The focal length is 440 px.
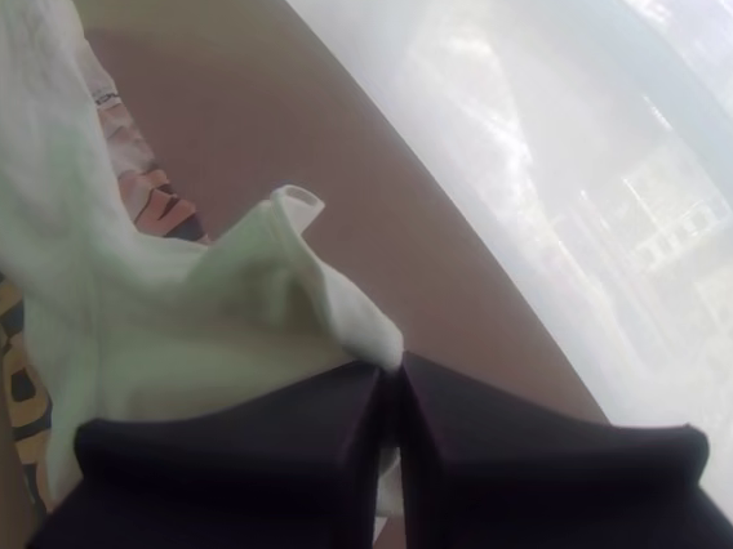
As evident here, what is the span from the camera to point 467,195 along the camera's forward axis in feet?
2.25

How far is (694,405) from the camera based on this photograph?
0.48 metres

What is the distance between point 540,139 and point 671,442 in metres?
0.58

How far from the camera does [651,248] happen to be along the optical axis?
47.4 cm

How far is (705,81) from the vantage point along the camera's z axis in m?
0.35

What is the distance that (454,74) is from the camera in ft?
2.00

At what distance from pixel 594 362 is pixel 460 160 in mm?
381

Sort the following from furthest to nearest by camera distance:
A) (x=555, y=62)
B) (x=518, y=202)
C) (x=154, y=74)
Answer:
(x=518, y=202) > (x=555, y=62) > (x=154, y=74)

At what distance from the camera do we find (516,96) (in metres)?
0.54

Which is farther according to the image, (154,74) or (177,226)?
(154,74)

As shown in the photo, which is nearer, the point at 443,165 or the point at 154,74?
the point at 154,74

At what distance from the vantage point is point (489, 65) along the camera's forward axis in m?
0.56

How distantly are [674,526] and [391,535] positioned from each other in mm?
279

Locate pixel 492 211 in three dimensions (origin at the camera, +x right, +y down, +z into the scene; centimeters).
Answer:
(19.3, -9.6, 66.0)

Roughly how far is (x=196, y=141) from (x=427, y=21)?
0.43 m

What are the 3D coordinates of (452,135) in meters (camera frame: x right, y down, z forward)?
(0.133, -0.217, 0.662)

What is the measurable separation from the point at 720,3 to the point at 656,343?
447 millimetres

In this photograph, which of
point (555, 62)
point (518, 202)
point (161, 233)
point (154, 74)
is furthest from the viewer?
point (518, 202)

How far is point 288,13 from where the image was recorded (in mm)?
486

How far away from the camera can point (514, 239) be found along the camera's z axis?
64.8cm

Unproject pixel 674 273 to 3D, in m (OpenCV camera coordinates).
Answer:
(0.381, 0.005, 0.457)

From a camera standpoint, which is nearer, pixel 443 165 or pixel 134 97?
pixel 134 97

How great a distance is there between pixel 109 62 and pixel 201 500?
0.49 m
